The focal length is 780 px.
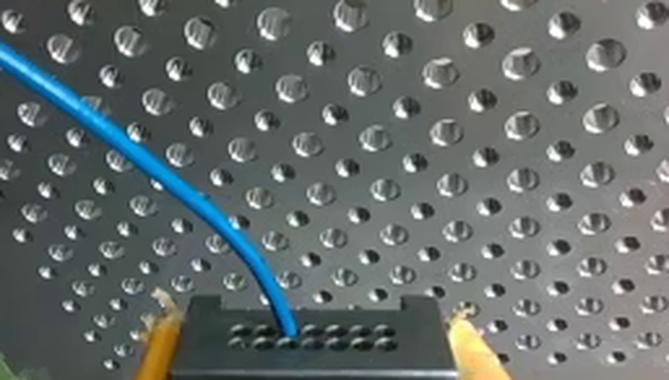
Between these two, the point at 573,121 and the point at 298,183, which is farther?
the point at 298,183

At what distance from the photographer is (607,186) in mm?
232

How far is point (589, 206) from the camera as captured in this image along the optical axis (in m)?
0.24

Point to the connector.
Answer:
(313,350)

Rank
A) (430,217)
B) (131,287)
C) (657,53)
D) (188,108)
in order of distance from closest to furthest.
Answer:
(657,53) → (188,108) → (430,217) → (131,287)

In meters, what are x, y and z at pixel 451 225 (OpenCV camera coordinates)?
(0.037, 0.011, 0.252)

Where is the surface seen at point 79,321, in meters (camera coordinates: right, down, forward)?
(-0.102, 0.052, 0.307)

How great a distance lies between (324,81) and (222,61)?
0.092ft

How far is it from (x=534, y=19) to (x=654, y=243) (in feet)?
0.30

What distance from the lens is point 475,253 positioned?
10.12 inches

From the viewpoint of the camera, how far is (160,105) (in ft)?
0.75

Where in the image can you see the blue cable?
(68, 105)

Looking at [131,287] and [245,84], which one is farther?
[131,287]

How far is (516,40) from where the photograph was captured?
7.93 inches

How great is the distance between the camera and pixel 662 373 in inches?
11.48

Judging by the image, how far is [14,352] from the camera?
1.080ft

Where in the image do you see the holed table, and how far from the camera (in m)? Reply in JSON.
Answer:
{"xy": [589, 105], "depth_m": 0.213}

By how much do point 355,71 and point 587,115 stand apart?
6.3cm

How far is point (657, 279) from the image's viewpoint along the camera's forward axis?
10.11 inches

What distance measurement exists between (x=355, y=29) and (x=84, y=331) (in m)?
0.18
